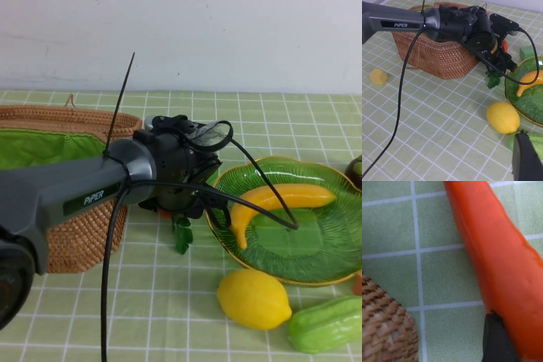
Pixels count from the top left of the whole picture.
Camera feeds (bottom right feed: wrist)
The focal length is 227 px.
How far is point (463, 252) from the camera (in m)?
0.150
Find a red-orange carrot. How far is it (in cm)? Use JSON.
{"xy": [513, 276], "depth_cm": 10.0}
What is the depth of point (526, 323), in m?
0.095
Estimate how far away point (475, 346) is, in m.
0.139
